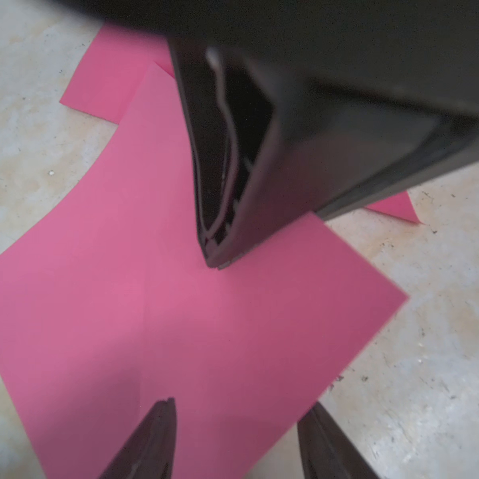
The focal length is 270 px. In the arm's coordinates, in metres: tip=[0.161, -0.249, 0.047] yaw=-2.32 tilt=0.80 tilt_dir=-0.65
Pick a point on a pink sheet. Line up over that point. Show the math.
Pink sheet: at (106, 283)
Where the gripper would land: (233, 385)
Error right in the picture ≈ -0.071 m
Error up in the picture ≈ 0.049 m
Picture right, in the arm's axes = (cos(yaw), sin(yaw)) = (cos(-2.32), sin(-2.32)) = (-0.681, -0.732)
Picture up, in the arm's axes = (-sin(yaw), cos(yaw)) = (0.732, -0.681)
Move = error right × picture right + error up × picture up = -0.071 × (-0.681, -0.732) + 0.049 × (0.732, -0.681) = (0.084, 0.019) m
New position = tip + move = (0.161, -0.249) + (0.084, 0.019) = (0.245, -0.230) m
Distance to move = √(0.084² + 0.019²) = 0.086 m
Lined up before the move (within 0.02 m)? 0.086 ≥ 0.02, so no
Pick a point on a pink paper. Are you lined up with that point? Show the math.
Pink paper: at (122, 52)
Where the gripper would land: (233, 385)
Error right in the picture ≈ -0.079 m
Error up in the picture ≈ 0.212 m
Picture right, in the arm's axes = (cos(yaw), sin(yaw)) = (cos(-2.32), sin(-2.32)) = (-0.681, -0.732)
Picture up, in the arm's axes = (-sin(yaw), cos(yaw)) = (0.732, -0.681)
Move = error right × picture right + error up × picture up = -0.079 × (-0.681, -0.732) + 0.212 × (0.732, -0.681) = (0.209, -0.087) m
New position = tip + move = (0.161, -0.249) + (0.209, -0.087) = (0.370, -0.336) m
Distance to move = √(0.209² + (-0.087)²) = 0.226 m
Lined up (within 0.02 m)? 0.226 ≥ 0.02, so no
